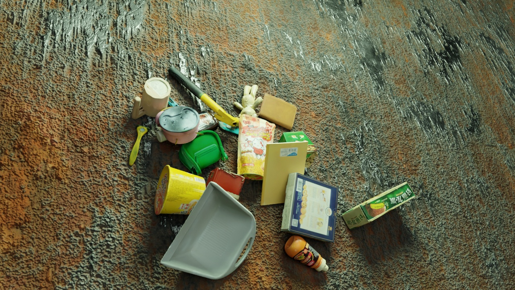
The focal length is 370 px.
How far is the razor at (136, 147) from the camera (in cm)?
109.7
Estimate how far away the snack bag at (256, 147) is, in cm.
119.3
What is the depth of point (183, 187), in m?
0.97
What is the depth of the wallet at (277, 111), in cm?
134.0
